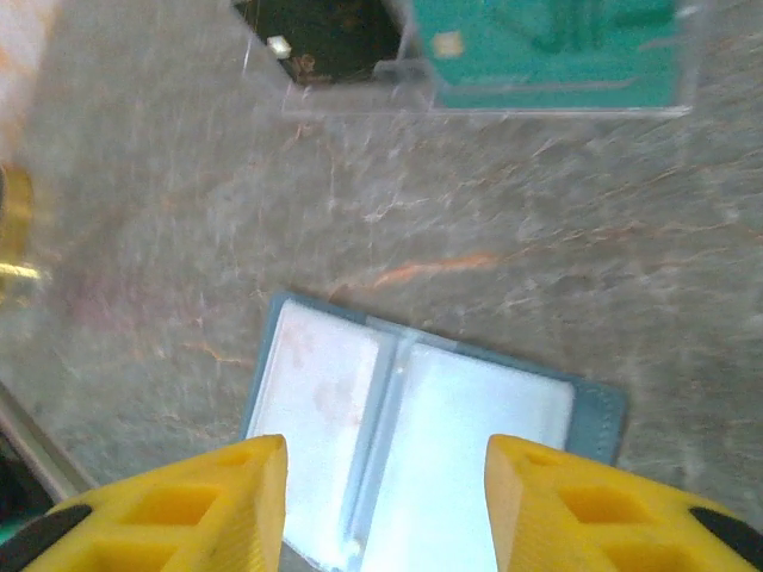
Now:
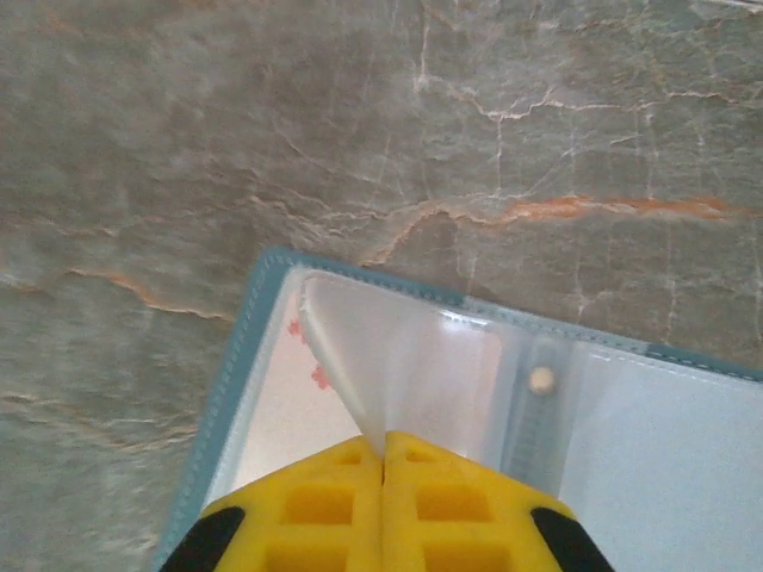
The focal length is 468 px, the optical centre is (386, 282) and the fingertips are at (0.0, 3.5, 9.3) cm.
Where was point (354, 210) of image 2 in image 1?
[304, 289]
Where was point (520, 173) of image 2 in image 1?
[382, 253]
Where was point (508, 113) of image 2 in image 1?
[375, 215]
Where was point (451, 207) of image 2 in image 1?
[349, 281]
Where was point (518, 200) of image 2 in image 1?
[381, 271]
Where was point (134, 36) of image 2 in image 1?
[199, 204]
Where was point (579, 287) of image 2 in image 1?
[413, 320]
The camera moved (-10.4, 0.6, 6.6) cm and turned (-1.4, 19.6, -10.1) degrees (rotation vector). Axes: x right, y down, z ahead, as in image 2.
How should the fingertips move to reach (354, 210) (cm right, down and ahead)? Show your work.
Same point in image 1: (304, 289)
Lens distortion: small
With the camera's turn undone = (304, 289) rotated by (1.4, -19.6, 10.1) degrees = (123, 246)
Disparity in x = 123 - 354 = -231 px
Pixels from centre = 123 - 386 = -263 px
Depth = (focal length · move right - pixels from centre · move ahead) / disparity = (468 · (-10.4) - (-263) · 6.6) / (-231) = (-4867.2 - (-1735.8)) / (-231) = -3131.4 / (-231) = 13.6 cm
Right of the camera = (x - centre x) · depth / focal length = (354 - 386) · 13.6 / 468 = -0.9 cm
Down from the camera = (y - centre y) · depth / focal length = (210 - 282) · 13.6 / 468 = -2.1 cm
From the fingertips = (right, down, depth) - fingertips = (-0.9, -2.1, 13.6) - (0.0, 3.5, 9.3) = (-0.9, -5.6, 4.3) cm
Is that point where the fingertips would close? no
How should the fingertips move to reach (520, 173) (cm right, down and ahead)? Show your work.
Same point in image 1: (382, 253)
Lens distortion: small
With the camera's turn undone = (382, 253) rotated by (1.4, -19.6, 10.1) degrees = (222, 224)
Disparity in x = 222 - 520 = -298 px
Pixels from centre = 222 - 386 = -164 px
Depth = (focal length · move right - pixels from centre · move ahead) / disparity = (468 · (-10.4) - (-164) · 6.6) / (-298) = (-4867.2 - (-1082.4)) / (-298) = -3784.8 / (-298) = 12.7 cm
Right of the camera = (x - centre x) · depth / focal length = (520 - 386) · 12.7 / 468 = 3.6 cm
Down from the camera = (y - centre y) · depth / focal length = (173 - 282) · 12.7 / 468 = -3.0 cm
From the fingertips = (right, down, depth) - fingertips = (3.6, -3.0, 12.7) - (0.0, 3.5, 9.3) = (3.6, -6.5, 3.4) cm
Is that point where the fingertips would close? no
